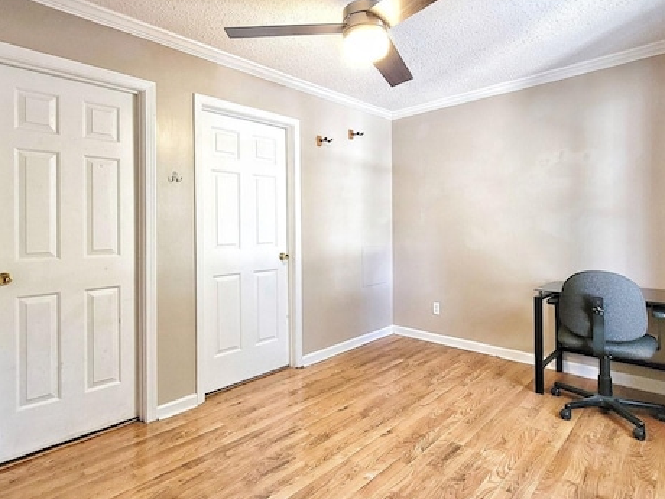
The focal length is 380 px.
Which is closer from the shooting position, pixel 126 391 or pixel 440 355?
pixel 126 391

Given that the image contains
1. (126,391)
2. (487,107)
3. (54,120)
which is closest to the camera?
(54,120)

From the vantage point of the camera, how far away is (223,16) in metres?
2.22

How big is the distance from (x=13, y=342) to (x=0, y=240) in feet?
1.76

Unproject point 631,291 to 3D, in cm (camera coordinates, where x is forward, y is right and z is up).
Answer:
(231, 177, -24)

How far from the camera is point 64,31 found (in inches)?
80.7

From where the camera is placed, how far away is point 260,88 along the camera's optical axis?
301 cm

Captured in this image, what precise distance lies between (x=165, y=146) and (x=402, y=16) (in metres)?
1.68

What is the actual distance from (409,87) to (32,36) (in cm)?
275

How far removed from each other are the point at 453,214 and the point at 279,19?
247 centimetres

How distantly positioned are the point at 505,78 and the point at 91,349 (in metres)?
3.74

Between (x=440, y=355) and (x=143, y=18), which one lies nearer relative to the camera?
(x=143, y=18)

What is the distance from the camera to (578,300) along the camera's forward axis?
244 centimetres

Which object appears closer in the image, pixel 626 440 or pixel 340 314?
pixel 626 440

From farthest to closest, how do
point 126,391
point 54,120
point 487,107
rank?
point 487,107
point 126,391
point 54,120

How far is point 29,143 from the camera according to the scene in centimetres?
203

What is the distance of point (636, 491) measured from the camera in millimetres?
1875

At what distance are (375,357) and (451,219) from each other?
1.56 meters

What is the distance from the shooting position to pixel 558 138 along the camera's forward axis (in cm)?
317

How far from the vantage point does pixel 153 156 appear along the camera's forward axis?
2441 millimetres

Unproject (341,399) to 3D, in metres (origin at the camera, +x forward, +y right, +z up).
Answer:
(2.84, 0.07, -1.05)

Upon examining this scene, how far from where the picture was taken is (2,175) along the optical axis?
197 cm

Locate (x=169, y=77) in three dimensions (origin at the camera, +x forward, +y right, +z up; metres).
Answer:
(2.49, -1.09, 1.16)
